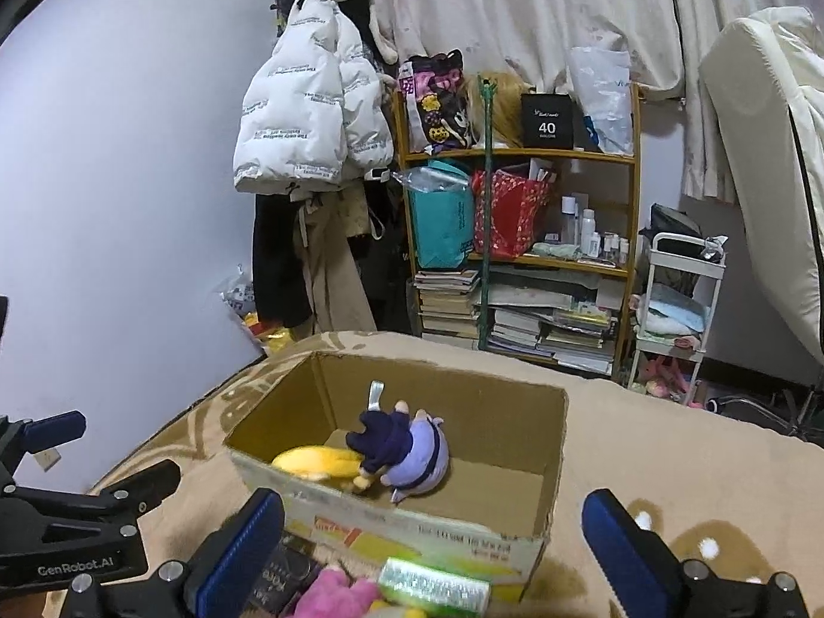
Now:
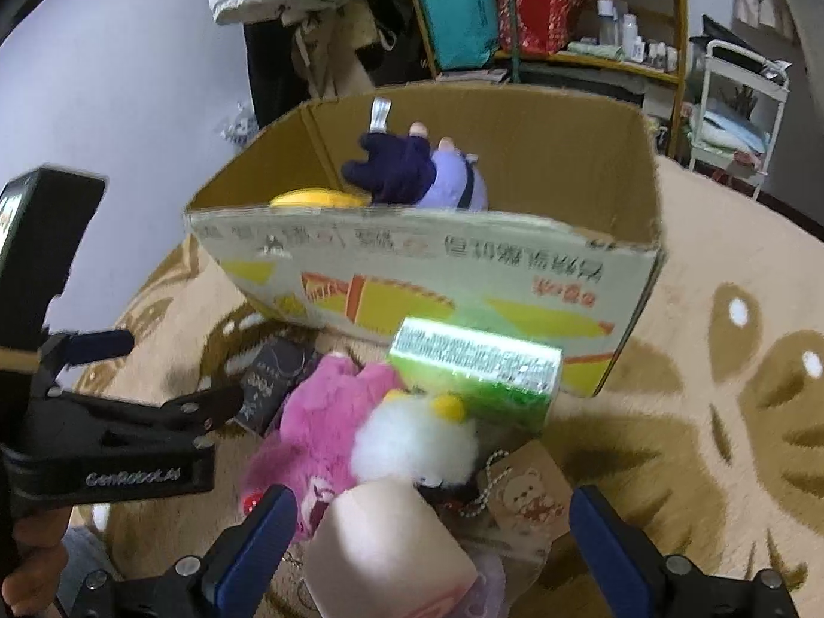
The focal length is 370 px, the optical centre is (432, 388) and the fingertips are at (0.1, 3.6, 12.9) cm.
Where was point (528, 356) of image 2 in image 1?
[467, 587]
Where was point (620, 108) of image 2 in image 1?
[550, 388]
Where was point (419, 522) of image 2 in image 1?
out of view
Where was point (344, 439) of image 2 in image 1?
out of view
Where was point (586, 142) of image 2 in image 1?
[524, 413]
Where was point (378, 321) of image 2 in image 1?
[367, 551]
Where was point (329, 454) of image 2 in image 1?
out of view
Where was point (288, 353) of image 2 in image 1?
[297, 562]
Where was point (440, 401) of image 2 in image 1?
[410, 613]
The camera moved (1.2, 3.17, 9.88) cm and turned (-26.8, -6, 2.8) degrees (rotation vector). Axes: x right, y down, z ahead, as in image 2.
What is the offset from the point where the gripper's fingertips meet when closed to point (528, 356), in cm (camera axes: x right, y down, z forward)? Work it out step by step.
Same point in image 1: (467, 587)
Lens distortion: too large to triangulate
Depth: about 14.9 cm
Right of the camera = (x - centre x) * depth / focal length = (528 - 432) * 14.9 / 370 = 3.9 cm
Down from the camera = (y - centre y) * depth / focal length = (356 - 388) * 14.9 / 370 = -1.3 cm
Offset = (right, down, depth) - fingertips = (3.9, -1.3, 14.9) - (0.1, 3.6, 12.9) = (3.8, -4.9, 2.0) cm
Between the fingers? no
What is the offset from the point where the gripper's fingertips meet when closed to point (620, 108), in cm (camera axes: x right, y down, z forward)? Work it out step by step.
Same point in image 1: (550, 388)
Lens distortion: too large to triangulate
Depth: about 14.8 cm
Right of the camera: about 11.0 cm
Down from the camera: about -16.3 cm
Offset = (right, down, depth) - fingertips = (11.0, -16.3, 14.8) - (0.1, 3.6, 12.9) = (10.9, -19.9, 1.9) cm
Between the fingers? no
